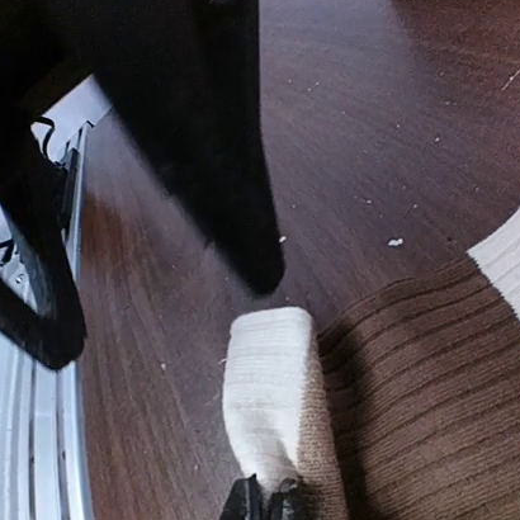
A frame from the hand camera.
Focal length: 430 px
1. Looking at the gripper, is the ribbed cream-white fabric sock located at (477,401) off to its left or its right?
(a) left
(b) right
b
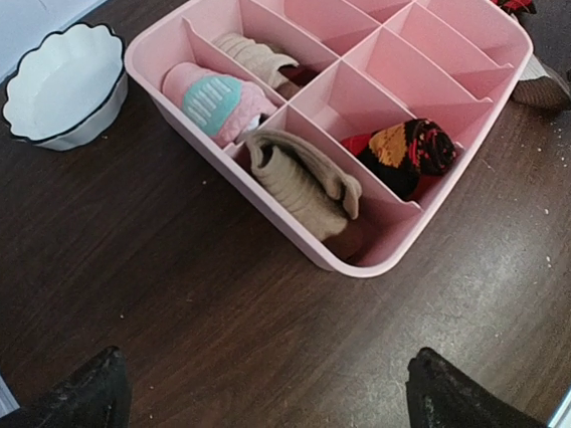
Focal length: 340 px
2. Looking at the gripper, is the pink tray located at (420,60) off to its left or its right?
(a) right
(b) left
a
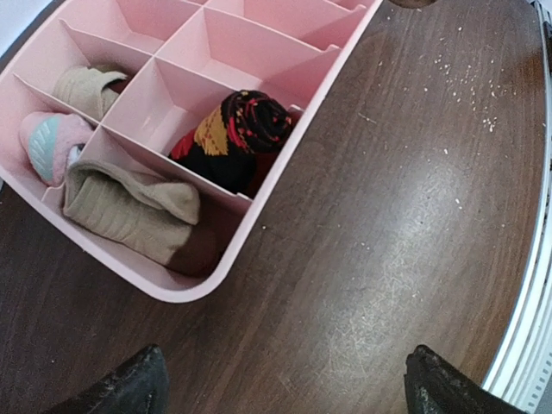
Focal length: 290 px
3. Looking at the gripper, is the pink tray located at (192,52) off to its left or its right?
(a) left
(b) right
a
